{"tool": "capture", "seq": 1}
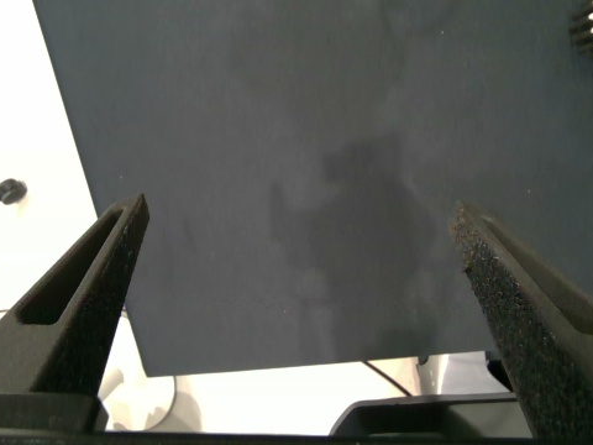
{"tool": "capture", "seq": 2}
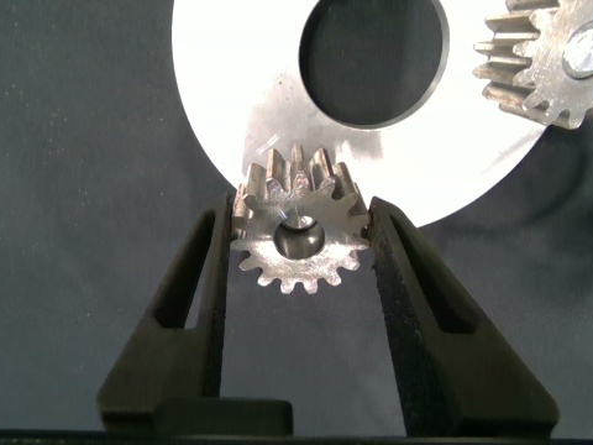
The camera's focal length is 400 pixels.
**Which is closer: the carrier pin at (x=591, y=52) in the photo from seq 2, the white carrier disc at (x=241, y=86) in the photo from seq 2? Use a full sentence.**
Depth-wise, of the carrier pin at (x=591, y=52) in the photo from seq 2 and the white carrier disc at (x=241, y=86) in the photo from seq 2, the nearer is the carrier pin.

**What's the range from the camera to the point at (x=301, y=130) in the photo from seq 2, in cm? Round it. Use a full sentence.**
From the look of it, the point at (x=301, y=130) in the photo from seq 2 is 15 cm from the camera.

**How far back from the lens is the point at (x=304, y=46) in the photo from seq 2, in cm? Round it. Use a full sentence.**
From the look of it, the point at (x=304, y=46) in the photo from seq 2 is 14 cm from the camera.

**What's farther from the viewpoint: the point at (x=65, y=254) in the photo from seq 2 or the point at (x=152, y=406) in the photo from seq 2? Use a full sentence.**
Ranking the point at (x=65, y=254) in the photo from seq 2 and the point at (x=152, y=406) in the photo from seq 2 by depth, the farther comes out as the point at (x=65, y=254) in the photo from seq 2.

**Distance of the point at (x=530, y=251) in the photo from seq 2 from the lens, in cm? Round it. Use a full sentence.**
Measured from the camera, the point at (x=530, y=251) in the photo from seq 2 is 19 cm away.

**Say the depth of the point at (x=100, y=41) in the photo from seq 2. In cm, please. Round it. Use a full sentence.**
From the look of it, the point at (x=100, y=41) in the photo from seq 2 is 14 cm from the camera.

